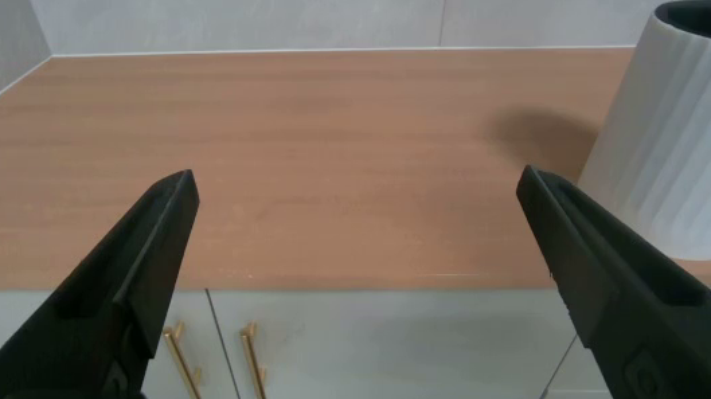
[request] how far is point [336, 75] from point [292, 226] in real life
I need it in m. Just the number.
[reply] 0.410
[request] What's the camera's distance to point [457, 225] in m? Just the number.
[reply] 0.445
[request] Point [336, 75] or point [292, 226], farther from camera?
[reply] point [336, 75]
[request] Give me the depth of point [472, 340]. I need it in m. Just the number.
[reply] 0.477
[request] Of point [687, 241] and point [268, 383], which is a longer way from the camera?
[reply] point [268, 383]
